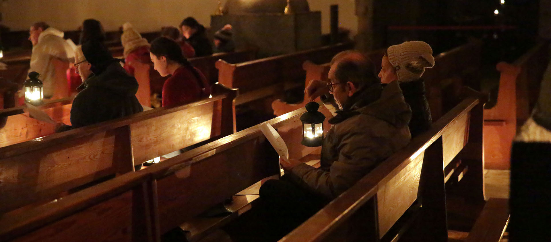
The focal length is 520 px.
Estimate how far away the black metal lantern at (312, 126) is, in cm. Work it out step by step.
Edge pixels: (313, 101), (310, 147)
Actual span: about 24.1 cm
Span in the image = sqrt((313 - 310)^2 + (147 - 101)^2) = 46 px
Depth = focal length * actual span / span in the image = 520 * 24.1 / 46 = 272.4 cm
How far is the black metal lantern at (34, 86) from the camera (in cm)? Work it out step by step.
Edge pixels: (33, 71), (34, 105)
Actual span: about 27.6 cm
Span in the image = sqrt((34 - 33)^2 + (105 - 71)^2) = 34 px
Depth = focal length * actual span / span in the image = 520 * 27.6 / 34 = 422.1 cm
